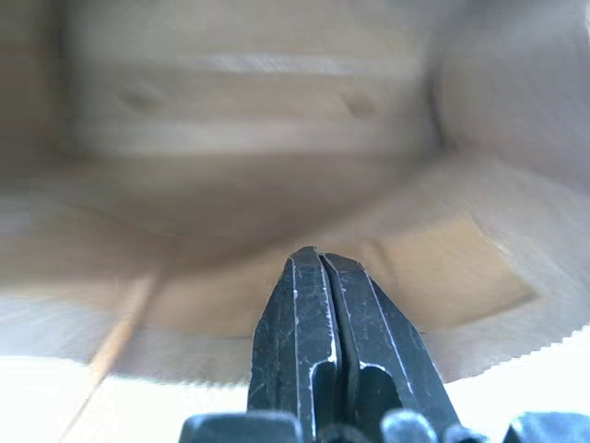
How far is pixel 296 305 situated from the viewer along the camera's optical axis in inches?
2.68

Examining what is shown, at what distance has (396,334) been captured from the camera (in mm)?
68

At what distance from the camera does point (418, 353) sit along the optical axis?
0.06 m

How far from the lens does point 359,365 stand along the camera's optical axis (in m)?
0.06

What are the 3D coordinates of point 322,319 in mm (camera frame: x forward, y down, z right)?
(67, 18, 6)

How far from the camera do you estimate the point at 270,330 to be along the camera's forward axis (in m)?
0.06

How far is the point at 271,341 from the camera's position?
60 mm

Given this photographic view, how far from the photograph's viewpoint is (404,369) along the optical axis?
61 millimetres

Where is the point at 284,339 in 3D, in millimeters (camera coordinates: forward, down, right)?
(59, 19, -1)

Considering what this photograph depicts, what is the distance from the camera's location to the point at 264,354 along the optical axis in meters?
0.06

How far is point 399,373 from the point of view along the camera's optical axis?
0.198 ft
